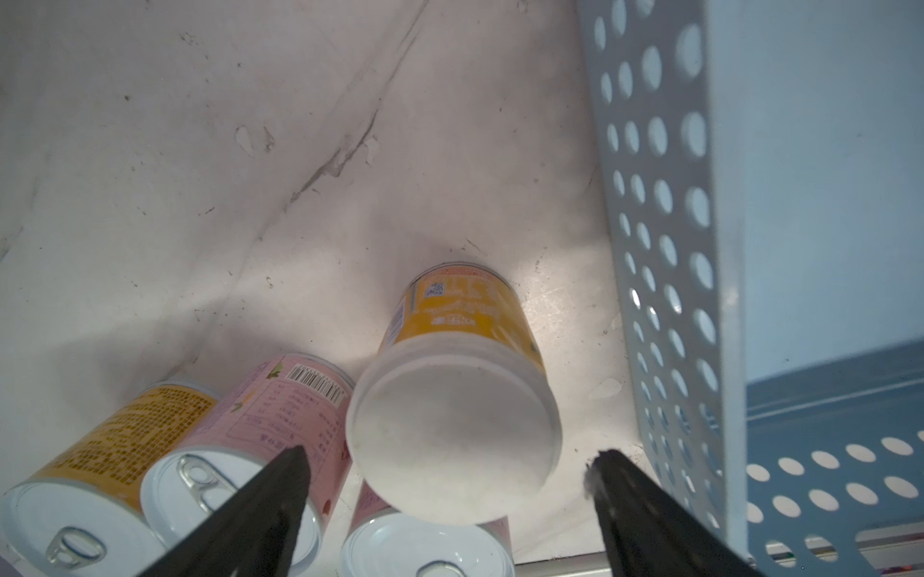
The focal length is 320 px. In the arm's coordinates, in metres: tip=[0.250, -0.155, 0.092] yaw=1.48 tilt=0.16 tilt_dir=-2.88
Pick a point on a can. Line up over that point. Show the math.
Can: pixel (75, 527)
Spot straight below the gripper: (455, 460)
Offset right in the picture ≈ -0.171 m
Offset up in the picture ≈ -0.064 m
Picture right, in the arm's axes = (cos(yaw), sin(yaw)) = (cos(1.48), sin(1.48)) = (0.091, 0.996)
Picture up, in the arm's axes = (-sin(yaw), cos(yaw)) = (-0.996, 0.091)
Move = offset right · picture right + offset up · picture up = -0.171 · (0.091, 0.996) + (-0.064) · (-0.996, 0.091) = (0.048, -0.176) m
New position = tip + move = (0.250, -0.155) + (0.048, -0.176) = (0.298, -0.331) m
Length of the move = √(0.048² + (-0.176)²) = 0.182 m
Already lined up (within 0.02 m)? 0.182 ≥ 0.02, so no
